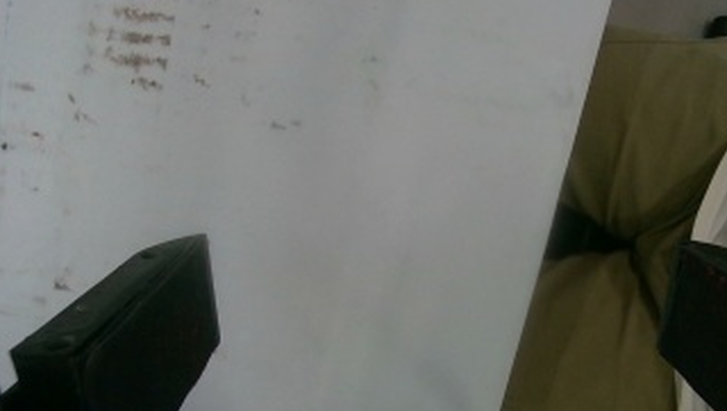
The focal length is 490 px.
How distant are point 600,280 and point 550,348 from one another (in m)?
0.076

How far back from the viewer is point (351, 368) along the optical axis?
0.911 feet

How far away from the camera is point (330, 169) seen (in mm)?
267

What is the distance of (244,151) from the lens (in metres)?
0.263

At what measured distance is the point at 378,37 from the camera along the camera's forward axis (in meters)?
0.263

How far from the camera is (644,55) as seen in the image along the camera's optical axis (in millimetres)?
385

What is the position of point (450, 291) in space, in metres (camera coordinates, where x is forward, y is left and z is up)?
(0.278, -0.050, -0.049)

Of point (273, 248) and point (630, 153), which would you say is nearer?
point (273, 248)

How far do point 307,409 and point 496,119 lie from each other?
0.640ft

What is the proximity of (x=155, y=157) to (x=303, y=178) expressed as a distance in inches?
2.98

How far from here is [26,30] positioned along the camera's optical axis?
250 mm

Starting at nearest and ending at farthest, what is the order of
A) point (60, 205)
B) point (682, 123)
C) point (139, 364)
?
point (139, 364), point (60, 205), point (682, 123)

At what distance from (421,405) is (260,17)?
23.1 centimetres

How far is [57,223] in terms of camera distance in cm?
25.9

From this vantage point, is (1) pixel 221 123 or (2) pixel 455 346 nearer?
(1) pixel 221 123

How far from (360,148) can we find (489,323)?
0.410 ft

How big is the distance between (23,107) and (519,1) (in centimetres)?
26.1

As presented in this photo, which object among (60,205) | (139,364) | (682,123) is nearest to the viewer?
(139,364)

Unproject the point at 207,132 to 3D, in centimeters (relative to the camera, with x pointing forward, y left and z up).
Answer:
(26.0, 8.0, 3.7)

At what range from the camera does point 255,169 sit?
264 mm

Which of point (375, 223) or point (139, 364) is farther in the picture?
point (375, 223)

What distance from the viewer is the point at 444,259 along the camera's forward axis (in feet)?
0.906

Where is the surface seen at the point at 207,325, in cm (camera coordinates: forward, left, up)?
(9.2, 2.9, -2.2)
